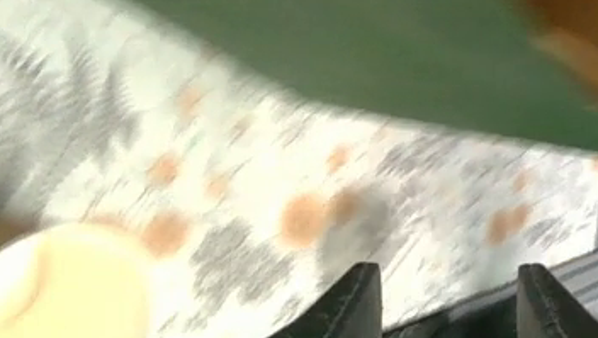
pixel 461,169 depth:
64.7 centimetres.
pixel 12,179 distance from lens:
40.2 centimetres.
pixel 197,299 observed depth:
48.8 centimetres.
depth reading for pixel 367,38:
29.2 centimetres.
